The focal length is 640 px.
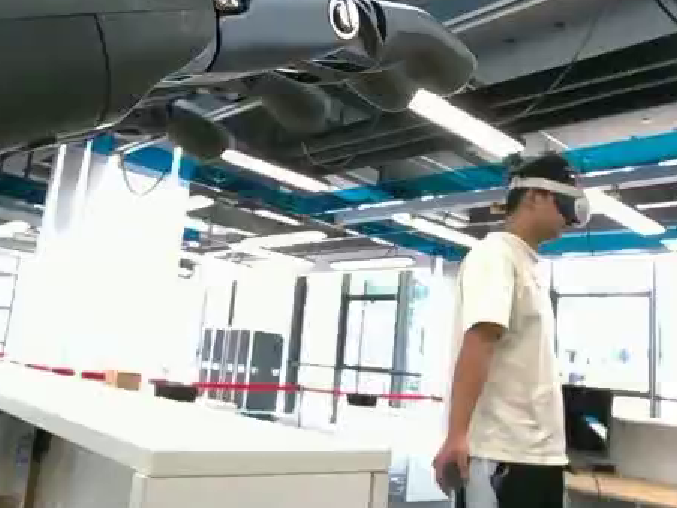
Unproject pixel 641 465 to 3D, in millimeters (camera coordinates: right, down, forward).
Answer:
(1194, 835, 2602)

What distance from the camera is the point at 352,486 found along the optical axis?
47.1cm

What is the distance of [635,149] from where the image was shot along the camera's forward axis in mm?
4163

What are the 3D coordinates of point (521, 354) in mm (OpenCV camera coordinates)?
(480, 264, 1724)

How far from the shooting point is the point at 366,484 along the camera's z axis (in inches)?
18.90

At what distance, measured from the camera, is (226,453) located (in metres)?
0.41

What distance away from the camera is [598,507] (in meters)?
2.41

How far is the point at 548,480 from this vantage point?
5.730ft

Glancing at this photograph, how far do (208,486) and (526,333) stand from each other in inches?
57.58

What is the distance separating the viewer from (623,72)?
3.31 meters

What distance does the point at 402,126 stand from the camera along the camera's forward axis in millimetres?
4227

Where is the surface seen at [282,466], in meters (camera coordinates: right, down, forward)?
(-0.038, 0.143, 0.432)

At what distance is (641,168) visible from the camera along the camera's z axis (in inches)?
160.97
